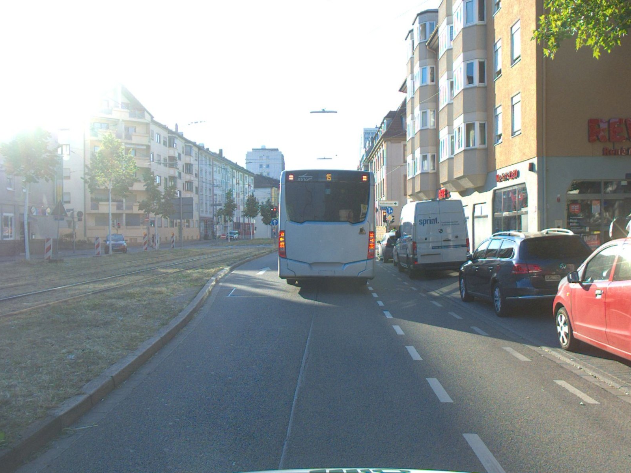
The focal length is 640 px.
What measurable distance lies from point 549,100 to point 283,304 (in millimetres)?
14359

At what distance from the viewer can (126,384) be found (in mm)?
6545

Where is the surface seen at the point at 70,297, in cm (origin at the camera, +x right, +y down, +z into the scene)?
(-585, 140, 1532)

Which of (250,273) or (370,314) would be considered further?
(250,273)

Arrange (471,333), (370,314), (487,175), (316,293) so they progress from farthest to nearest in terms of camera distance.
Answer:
(487,175) → (316,293) → (370,314) → (471,333)

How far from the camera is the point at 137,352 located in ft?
25.2

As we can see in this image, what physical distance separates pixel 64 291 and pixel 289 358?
10.8 meters

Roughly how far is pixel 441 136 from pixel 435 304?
22927mm

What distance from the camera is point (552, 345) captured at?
881 centimetres

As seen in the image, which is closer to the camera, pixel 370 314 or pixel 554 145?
pixel 370 314

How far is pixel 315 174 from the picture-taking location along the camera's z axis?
52.8ft

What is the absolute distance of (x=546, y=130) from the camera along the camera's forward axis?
76.0 feet

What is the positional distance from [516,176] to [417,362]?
19479 millimetres

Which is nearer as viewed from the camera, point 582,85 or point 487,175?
point 582,85

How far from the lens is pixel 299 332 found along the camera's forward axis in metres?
9.99

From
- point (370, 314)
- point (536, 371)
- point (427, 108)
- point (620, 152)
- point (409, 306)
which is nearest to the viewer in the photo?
point (536, 371)

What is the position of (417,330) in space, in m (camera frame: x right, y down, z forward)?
(1.65, 1.45, 10.30)

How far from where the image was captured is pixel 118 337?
8565 mm

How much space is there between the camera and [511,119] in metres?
26.3

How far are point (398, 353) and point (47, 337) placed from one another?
4.66m

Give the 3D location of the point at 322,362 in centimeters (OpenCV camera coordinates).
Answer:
(9, 146, 773)

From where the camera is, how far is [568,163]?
75.4 feet

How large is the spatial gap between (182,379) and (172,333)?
96.7 inches
